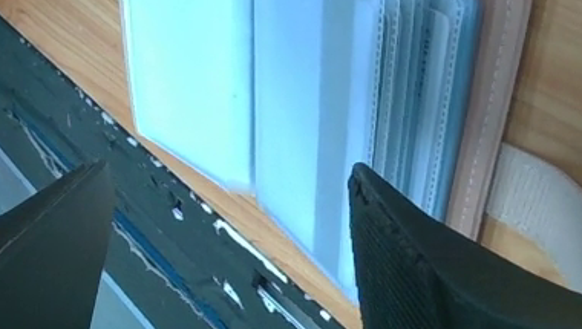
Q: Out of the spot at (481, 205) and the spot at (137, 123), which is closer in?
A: spot at (481, 205)
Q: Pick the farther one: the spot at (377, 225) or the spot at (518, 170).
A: spot at (518, 170)
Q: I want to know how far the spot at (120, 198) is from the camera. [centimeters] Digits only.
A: 35.9
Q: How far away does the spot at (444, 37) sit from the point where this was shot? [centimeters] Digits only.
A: 14.8
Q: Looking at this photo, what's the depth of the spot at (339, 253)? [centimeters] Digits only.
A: 19.5
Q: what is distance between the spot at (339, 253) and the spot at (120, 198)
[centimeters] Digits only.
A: 19.6
